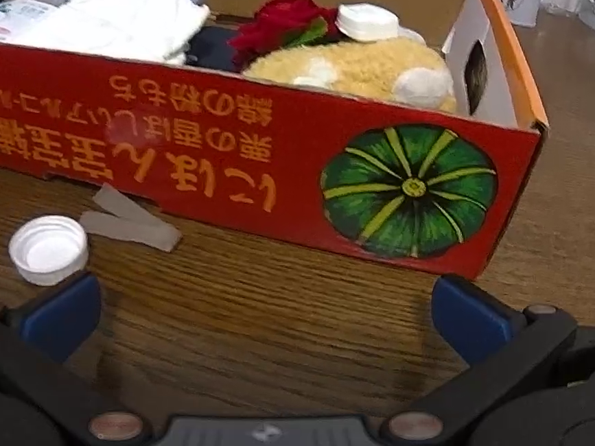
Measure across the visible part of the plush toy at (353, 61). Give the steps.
Real span ≈ 7.5 cm
Edges: (281, 49), (451, 79)
Span in the image = √((451 - 281)² + (79 - 49)²) = 173 px
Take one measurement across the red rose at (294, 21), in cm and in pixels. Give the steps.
Real span ≈ 5.1 cm
Edges: (230, 43), (333, 8)
Span in the image = √((333 - 230)² + (43 - 8)²) = 109 px
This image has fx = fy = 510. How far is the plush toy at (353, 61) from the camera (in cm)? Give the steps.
Distance = focal length · real span / span in the image = 510 · 7.5 / 173 = 22.1 cm
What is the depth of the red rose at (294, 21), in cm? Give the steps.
Distance = focal length · real span / span in the image = 510 · 5.1 / 109 = 23.9 cm
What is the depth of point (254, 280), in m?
0.183
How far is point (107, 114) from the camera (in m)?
0.184
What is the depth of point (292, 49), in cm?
22.4
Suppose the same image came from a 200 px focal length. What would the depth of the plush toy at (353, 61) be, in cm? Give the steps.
Distance = focal length · real span / span in the image = 200 · 7.5 / 173 = 8.7 cm
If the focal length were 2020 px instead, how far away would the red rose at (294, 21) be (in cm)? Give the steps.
Distance = focal length · real span / span in the image = 2020 · 5.1 / 109 = 94.5 cm
